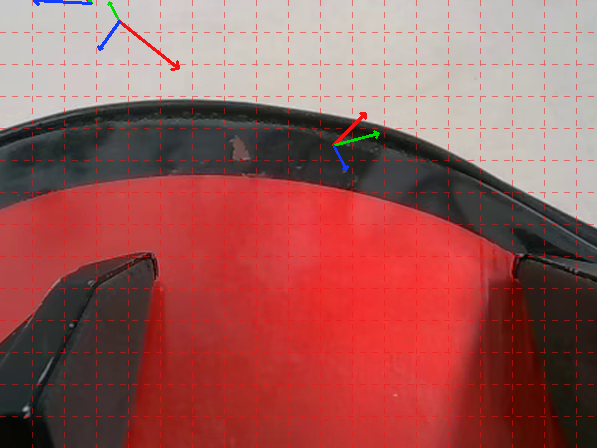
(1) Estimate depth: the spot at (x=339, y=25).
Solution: 19.5 cm.
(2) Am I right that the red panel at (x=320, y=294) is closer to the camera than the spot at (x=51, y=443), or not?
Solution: Nope.
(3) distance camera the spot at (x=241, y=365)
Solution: 10.0 cm.
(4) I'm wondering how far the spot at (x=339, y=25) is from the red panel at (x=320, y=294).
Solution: 12.2 cm.
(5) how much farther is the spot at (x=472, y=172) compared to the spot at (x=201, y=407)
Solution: 2.1 cm.
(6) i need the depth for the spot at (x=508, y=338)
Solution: 9.8 cm.
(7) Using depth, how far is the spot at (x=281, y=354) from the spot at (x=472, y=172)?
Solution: 5.5 cm.
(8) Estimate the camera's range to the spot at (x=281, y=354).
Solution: 10.1 cm.
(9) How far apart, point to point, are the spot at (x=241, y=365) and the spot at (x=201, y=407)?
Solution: 1.0 cm.
